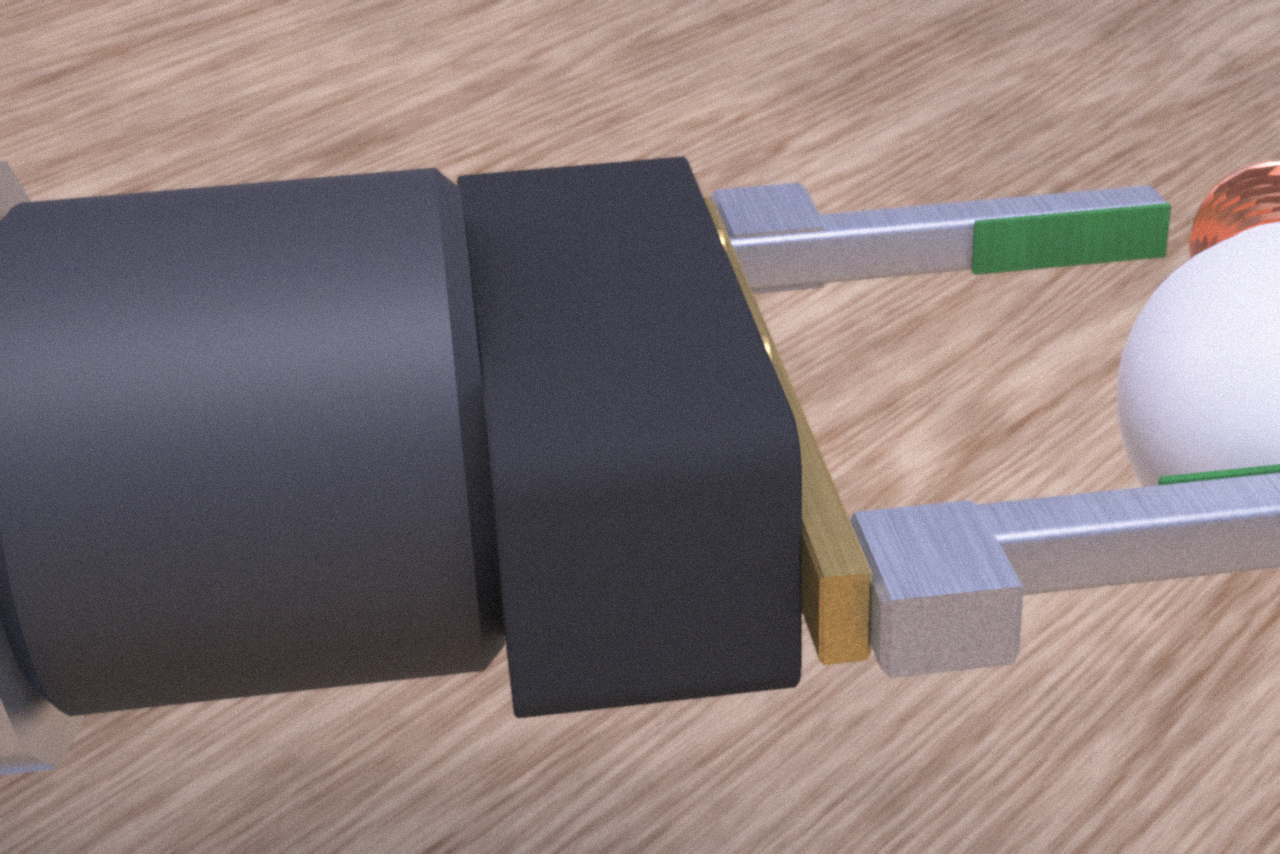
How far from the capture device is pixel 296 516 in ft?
0.733

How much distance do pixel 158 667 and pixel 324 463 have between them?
0.035 meters

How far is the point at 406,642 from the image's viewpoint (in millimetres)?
237

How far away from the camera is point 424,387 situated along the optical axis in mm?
224

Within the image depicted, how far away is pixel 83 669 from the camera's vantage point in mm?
231

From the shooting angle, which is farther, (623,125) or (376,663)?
(623,125)

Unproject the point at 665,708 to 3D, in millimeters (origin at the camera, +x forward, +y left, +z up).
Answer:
(437, -6, -64)

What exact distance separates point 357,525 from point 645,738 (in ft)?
0.706

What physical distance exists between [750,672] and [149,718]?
9.39 inches

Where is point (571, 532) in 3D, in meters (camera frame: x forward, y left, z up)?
(0.215, 0.008, -0.012)

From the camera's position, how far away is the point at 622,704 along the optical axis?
0.228 meters

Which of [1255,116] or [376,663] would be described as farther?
[1255,116]

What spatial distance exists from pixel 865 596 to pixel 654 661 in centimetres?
2.8

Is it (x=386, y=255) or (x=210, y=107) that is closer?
(x=386, y=255)

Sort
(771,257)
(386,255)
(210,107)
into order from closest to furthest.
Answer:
(386,255)
(771,257)
(210,107)

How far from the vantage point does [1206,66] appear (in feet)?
2.428

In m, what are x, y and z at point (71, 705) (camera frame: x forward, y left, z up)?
(0.240, 0.071, -0.035)

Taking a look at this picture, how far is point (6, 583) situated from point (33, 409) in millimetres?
21

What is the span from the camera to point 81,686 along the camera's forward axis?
9.24 inches

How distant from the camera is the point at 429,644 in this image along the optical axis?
238mm

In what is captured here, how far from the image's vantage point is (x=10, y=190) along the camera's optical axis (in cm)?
25.6

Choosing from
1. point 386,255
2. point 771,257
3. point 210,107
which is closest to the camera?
point 386,255
